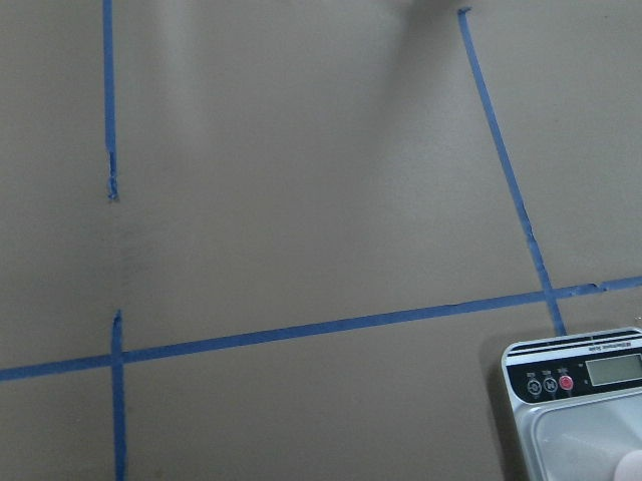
[request] Give the depth of the spot at pixel (x=569, y=449) relative to the camera. No need to be exact. Say it as you would aloud.
[reply] three hundred seventy-five millimetres
[request] distance camera the spot at pixel (x=228, y=292)
No need to be exact. Say it as you would aloud.
[reply] four hundred twenty-six millimetres
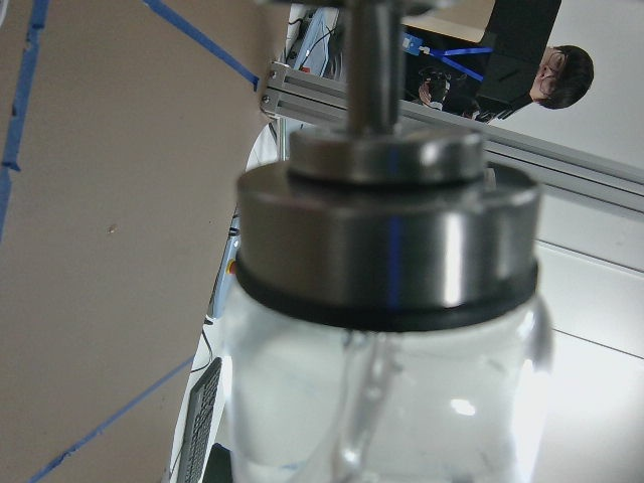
[request] Give the depth of the spot at pixel (x=559, y=85) relative to the camera. No need to be exact. Say it as you would aloud.
[reply] one thousand four hundred ninety-six millimetres
[request] distance camera the spot at pixel (x=208, y=173)
No need to be exact. Say it as you would aloud.
[reply] five hundred forty millimetres
